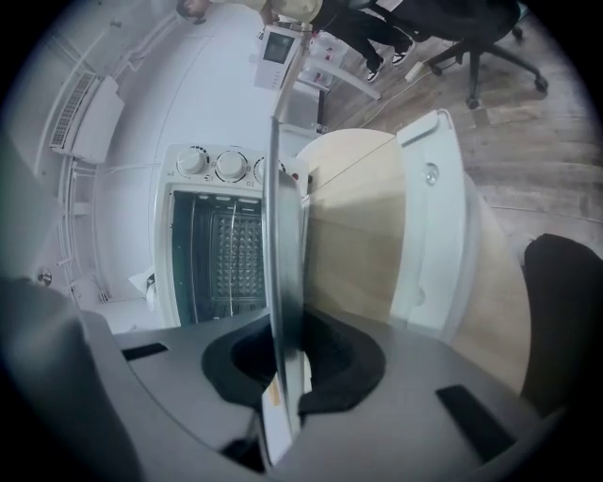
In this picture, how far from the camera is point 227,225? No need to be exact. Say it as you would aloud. forty-three centimetres
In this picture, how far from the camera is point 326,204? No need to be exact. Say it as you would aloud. twenty-two centimetres
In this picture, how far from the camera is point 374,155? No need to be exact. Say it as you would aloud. fourteen centimetres
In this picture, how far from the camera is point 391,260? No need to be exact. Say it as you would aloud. twelve centimetres
